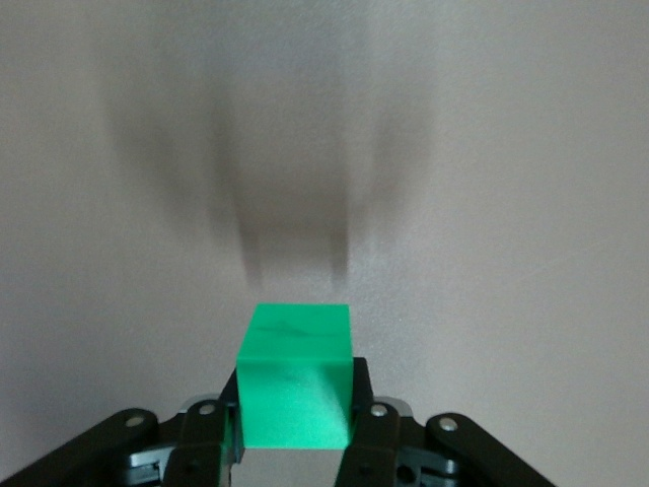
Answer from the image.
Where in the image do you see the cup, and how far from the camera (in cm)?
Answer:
can't see any cup
